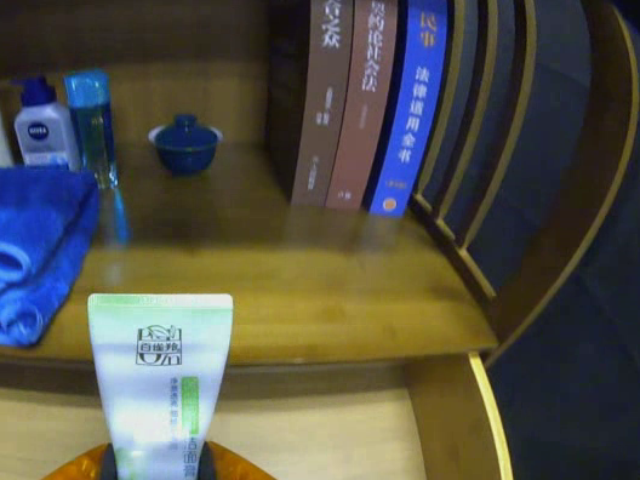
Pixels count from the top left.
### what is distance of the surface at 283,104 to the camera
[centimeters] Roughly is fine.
Roughly 40 cm.

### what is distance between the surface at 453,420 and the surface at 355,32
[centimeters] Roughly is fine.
Roughly 36 cm.

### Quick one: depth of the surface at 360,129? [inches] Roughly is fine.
Roughly 14 in.

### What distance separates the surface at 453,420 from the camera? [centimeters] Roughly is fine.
Roughly 29 cm.

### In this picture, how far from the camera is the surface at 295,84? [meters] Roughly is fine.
Roughly 0.34 m.

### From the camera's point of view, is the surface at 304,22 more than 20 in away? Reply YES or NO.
NO.

